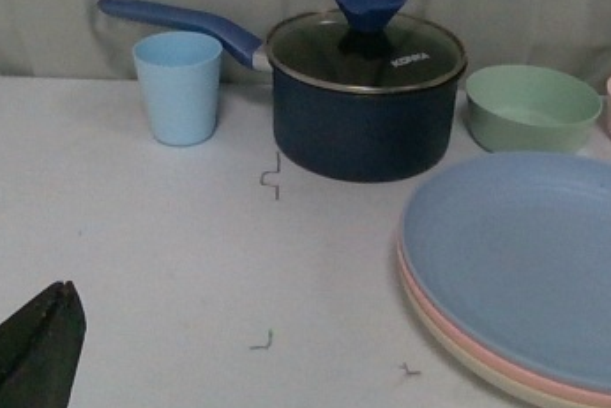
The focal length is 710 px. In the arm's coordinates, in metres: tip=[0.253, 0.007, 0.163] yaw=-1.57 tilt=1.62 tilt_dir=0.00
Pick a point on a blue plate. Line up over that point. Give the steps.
Blue plate: pixel (546, 253)
Going straight down, the gripper lands: below the image
Offset right in the image ≈ 0.181 m
Offset up in the image ≈ 0.317 m
Image right, in the arm's axes = (cos(yaw), sin(yaw)) = (cos(-1.57), sin(-1.57)) = (0.001, -1.000)
Image up, in the arm's axes = (-sin(yaw), cos(yaw)) = (1.000, 0.001)
Move = offset right × image right + offset up × image up = 0.181 × (0.001, -1.000) + 0.317 × (1.000, 0.001) = (0.317, -0.181) m
Target = tip + move = (0.253, 0.007) + (0.317, -0.181) = (0.570, -0.174) m
Distance to move = √(0.317² + (-0.181)²) = 0.365 m
Lined up to begin with (within 0.02 m)? 0.365 ≥ 0.02, so no
